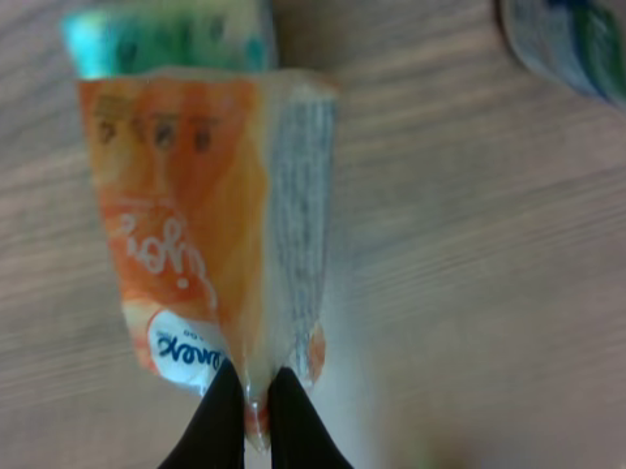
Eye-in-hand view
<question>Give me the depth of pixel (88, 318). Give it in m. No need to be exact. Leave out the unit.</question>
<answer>0.18</answer>
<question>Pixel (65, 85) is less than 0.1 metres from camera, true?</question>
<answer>no</answer>
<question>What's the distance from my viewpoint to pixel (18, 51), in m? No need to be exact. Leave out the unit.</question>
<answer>0.12</answer>
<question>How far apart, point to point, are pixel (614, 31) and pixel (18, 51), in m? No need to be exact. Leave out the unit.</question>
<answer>0.16</answer>
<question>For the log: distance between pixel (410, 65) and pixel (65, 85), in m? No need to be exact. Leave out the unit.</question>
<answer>0.11</answer>
